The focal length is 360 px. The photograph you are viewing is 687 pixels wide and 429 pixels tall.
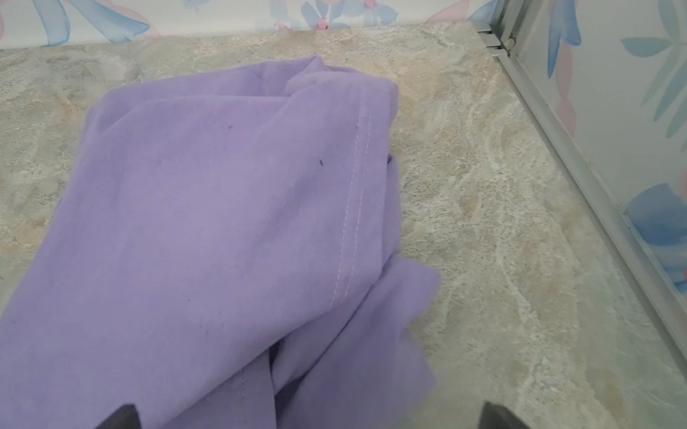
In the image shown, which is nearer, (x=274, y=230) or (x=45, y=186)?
(x=274, y=230)

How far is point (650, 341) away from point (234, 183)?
24.7cm

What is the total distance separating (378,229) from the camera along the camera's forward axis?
17.3 cm

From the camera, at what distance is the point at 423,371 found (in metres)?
0.179

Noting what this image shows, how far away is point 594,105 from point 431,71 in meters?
0.152

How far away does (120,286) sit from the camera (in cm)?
16.6

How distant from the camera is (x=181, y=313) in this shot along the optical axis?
0.494ft

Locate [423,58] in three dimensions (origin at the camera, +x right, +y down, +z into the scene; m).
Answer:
(0.077, -0.146, 0.368)

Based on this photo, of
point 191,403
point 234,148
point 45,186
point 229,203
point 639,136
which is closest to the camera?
point 191,403

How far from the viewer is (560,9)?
0.388 m

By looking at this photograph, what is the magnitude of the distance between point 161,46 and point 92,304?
0.971 feet

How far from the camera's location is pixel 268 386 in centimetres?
15.5

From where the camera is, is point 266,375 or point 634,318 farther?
point 634,318

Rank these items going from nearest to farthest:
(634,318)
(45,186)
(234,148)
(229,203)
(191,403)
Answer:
(191,403), (229,203), (234,148), (634,318), (45,186)

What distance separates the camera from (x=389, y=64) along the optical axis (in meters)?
0.360

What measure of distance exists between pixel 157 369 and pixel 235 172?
0.093 m

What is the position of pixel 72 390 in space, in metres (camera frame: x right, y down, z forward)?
(-0.126, 0.077, 0.152)

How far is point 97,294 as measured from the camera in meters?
0.168

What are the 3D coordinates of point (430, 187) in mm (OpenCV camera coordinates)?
(63, -19, 274)

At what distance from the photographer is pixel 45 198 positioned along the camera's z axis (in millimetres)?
249

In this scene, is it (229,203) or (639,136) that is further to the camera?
(639,136)

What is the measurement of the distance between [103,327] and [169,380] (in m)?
0.047

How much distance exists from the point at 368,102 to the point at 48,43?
426mm
